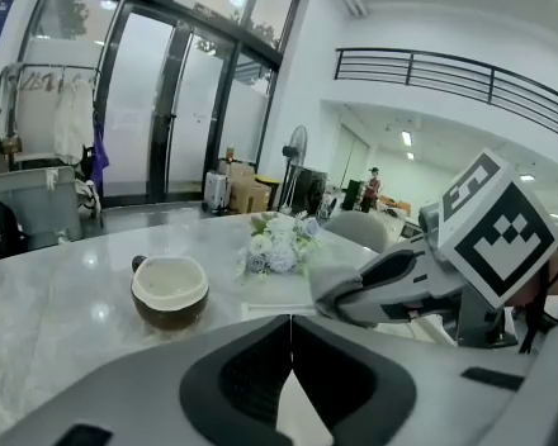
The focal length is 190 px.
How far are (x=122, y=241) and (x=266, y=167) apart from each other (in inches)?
120.41

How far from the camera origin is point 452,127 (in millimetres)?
2434

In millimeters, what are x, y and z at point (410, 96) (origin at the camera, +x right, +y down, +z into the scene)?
(2225, -2186, 2526)

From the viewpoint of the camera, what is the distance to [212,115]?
2469mm

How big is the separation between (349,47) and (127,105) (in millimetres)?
4135

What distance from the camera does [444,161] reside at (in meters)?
3.85

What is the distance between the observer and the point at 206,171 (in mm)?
2760

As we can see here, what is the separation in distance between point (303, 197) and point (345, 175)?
92.98 inches

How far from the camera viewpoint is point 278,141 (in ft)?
10.26

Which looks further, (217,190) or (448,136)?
(448,136)

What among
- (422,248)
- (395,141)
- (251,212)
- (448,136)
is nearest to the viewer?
(422,248)

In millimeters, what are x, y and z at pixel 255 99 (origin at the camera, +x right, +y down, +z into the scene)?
(-404, -2039, 2846)

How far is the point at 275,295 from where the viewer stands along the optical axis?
0.33 meters

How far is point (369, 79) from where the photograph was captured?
2.94m

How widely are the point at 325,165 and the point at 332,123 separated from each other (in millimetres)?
1001

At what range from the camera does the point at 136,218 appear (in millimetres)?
2026

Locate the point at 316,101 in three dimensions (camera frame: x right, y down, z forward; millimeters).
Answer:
(718, -2406, 3388)

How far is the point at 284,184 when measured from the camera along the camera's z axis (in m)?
3.08

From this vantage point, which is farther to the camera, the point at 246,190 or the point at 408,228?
the point at 408,228

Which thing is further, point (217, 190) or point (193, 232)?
point (217, 190)

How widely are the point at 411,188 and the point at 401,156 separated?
3.059ft

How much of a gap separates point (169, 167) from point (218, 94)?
1.24m

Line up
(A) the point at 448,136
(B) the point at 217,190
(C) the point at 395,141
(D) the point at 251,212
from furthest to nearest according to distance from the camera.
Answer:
(C) the point at 395,141
(A) the point at 448,136
(D) the point at 251,212
(B) the point at 217,190
